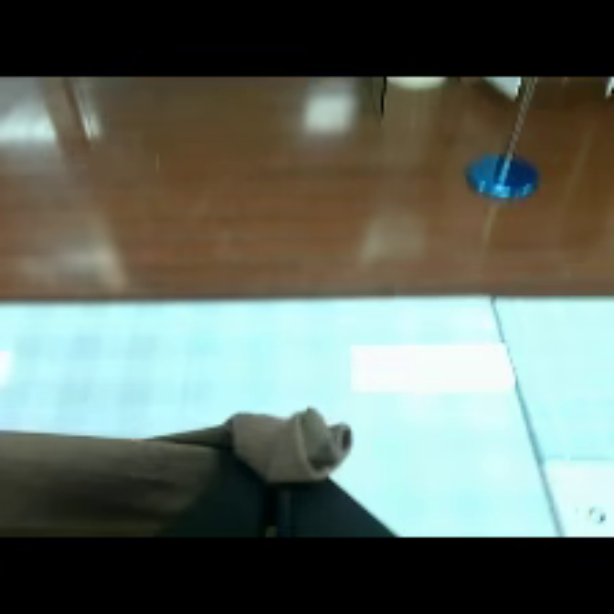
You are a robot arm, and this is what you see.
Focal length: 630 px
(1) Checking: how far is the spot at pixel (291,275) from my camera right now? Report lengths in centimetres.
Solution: 92cm
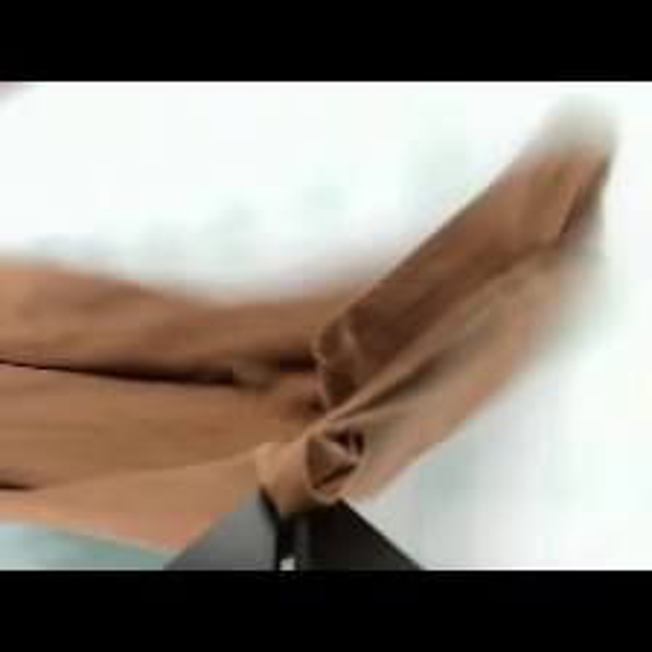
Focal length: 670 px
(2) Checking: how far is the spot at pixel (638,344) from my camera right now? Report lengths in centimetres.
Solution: 34cm
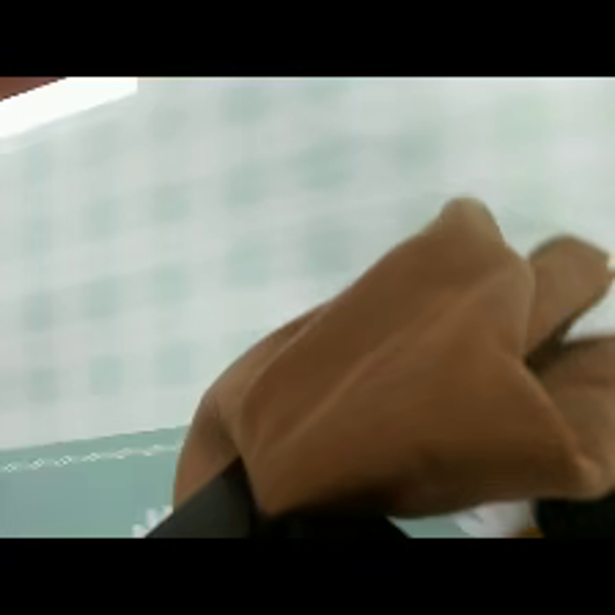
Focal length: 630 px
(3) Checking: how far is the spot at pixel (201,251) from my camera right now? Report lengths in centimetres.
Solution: 61cm
